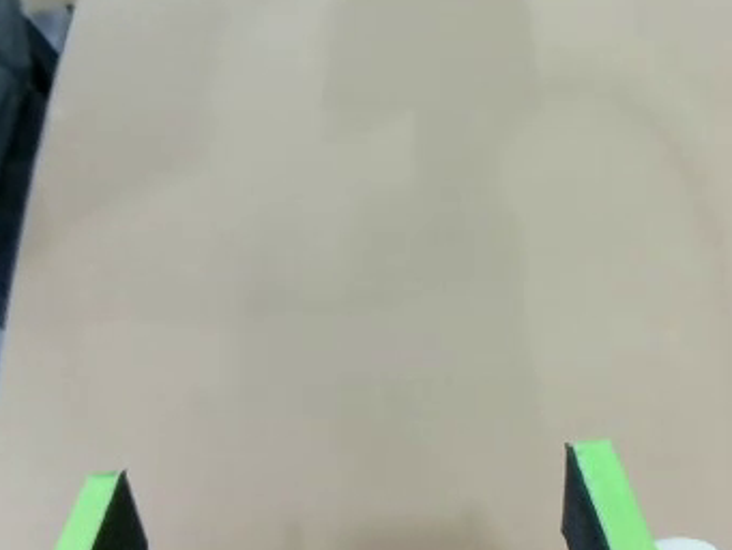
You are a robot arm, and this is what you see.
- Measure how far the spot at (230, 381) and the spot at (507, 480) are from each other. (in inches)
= 7.2
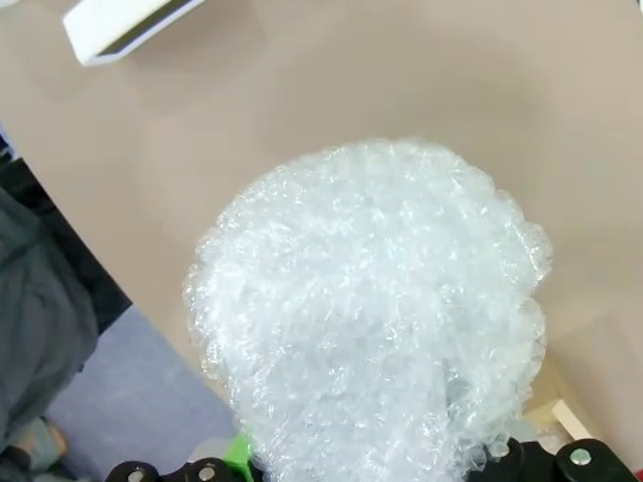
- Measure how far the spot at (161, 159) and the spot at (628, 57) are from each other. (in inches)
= 17.4
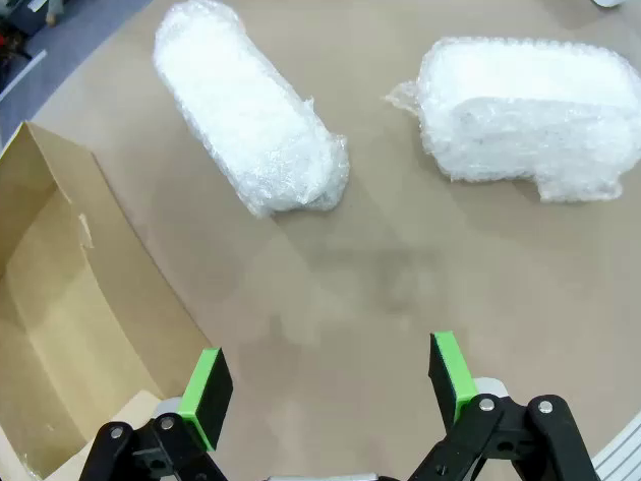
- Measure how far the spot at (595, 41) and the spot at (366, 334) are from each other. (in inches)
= 13.0
